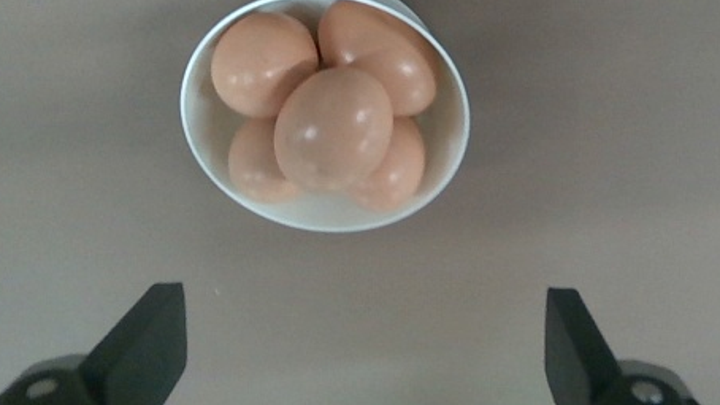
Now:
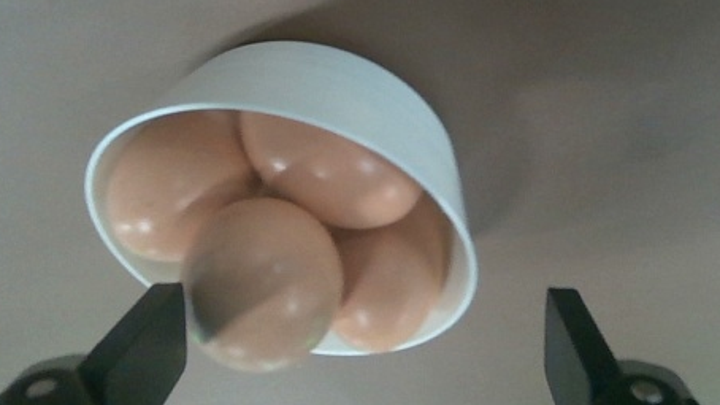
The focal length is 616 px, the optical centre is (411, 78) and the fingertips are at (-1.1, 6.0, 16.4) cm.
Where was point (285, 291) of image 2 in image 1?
[364, 129]
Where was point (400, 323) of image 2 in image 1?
[393, 196]
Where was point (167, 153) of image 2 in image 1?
[265, 34]
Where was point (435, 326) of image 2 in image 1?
[410, 205]
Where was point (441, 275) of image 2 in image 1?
[427, 164]
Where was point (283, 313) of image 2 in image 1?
[357, 146]
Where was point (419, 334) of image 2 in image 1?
[399, 210]
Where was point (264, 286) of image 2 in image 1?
[350, 121]
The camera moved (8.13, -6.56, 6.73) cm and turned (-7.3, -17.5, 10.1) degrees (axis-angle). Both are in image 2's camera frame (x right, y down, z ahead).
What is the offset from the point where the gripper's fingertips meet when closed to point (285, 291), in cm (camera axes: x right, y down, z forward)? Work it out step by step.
Same point in image 1: (364, 129)
Lens distortion: small
Corrected for the turn = (364, 129) rotated by (7.3, 17.5, -10.1) degrees = (557, 41)
Disparity in x = 557 - 285 = 272 px
Pixels from centre = 557 - 411 = 146 px
Depth = (focal length * move right - pixels from centre * move ahead) / disparity = (616 * 8.13 - 146 * 6.73) / 272 = (5008.08 - 982.58) / 272 = 4025.5 / 272 = 14.8 cm
Right of the camera = (x - centre x) * depth / focal length = (285 - 411) * 14.8 / 616 = -3.0 cm
Down from the camera = (y - centre y) * depth / focal length = (291 - 78) * 14.8 / 616 = 5.1 cm
From the fingertips = (right, down, depth) - fingertips = (-3.0, 5.1, 14.8) - (-1.1, 6.0, 16.4) = (-1.9, -0.9, -1.6) cm
Is that point where the fingertips would close? maybe
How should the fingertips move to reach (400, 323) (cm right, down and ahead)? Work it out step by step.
Same point in image 1: (393, 196)
Lens distortion: small
Corrected for the turn = (393, 196) rotated by (7.3, 17.5, -10.1) degrees = (599, 104)
Disparity in y = 104 - 323 = -219 px
Pixels from centre = 104 - 78 = 26 px
Depth = (focal length * move down - pixels from centre * move ahead) / disparity = (616 * (-6.56) - 26 * 6.73) / (-219) = (-4040.96 - 174.98) / (-219) = -4215.94 / (-219) = 19.3 cm
Right of the camera = (x - centre x) * depth / focal length = (400 - 411) * 19.3 / 616 = -0.3 cm
Down from the camera = (y - centre y) * depth / focal length = (323 - 78) * 19.3 / 616 = 7.7 cm
From the fingertips = (right, down, depth) - fingertips = (-0.3, 7.7, 19.3) - (-1.1, 6.0, 16.4) = (0.8, 1.7, 2.9) cm
Is that point where the fingertips would close? no
